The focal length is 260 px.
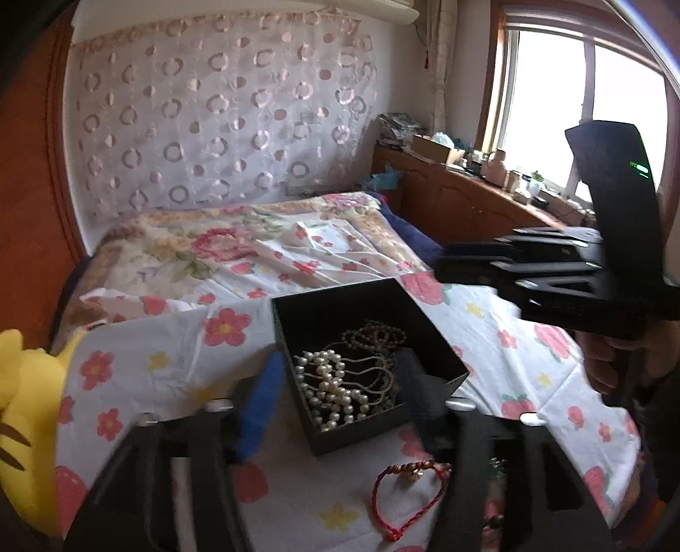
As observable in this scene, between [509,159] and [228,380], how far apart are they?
1842mm

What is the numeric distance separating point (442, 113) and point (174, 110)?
6.345ft

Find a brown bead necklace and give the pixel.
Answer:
(374,338)

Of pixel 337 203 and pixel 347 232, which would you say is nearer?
pixel 347 232

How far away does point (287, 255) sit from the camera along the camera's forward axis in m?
0.822

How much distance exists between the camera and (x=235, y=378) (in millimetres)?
212

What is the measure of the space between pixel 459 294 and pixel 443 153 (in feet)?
4.855

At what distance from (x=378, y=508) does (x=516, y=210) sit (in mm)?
1389

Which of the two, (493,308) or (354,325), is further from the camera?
(493,308)

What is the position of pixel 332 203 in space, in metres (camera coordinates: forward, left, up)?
(1.231, 0.035, 0.418)

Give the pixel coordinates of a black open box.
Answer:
(434, 336)

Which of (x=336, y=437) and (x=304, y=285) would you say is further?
(x=304, y=285)

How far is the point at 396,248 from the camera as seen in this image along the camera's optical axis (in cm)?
97.4

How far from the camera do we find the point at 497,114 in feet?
4.369

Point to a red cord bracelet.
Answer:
(404, 497)

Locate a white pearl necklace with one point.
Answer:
[332,389]

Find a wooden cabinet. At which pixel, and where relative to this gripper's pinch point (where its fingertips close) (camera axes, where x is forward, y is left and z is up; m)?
(459,200), offset (1.256, -0.718, 0.568)

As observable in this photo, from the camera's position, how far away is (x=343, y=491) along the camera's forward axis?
5.79 inches

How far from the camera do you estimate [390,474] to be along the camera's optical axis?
6.28 inches

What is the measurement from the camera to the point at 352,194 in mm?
1322

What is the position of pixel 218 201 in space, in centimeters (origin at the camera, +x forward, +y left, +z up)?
(169.5, 88.6, 64.6)

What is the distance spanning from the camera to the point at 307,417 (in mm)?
148

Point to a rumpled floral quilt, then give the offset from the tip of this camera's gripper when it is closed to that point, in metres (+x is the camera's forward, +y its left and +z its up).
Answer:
[238,255], offset (0.703, 0.341, 0.149)
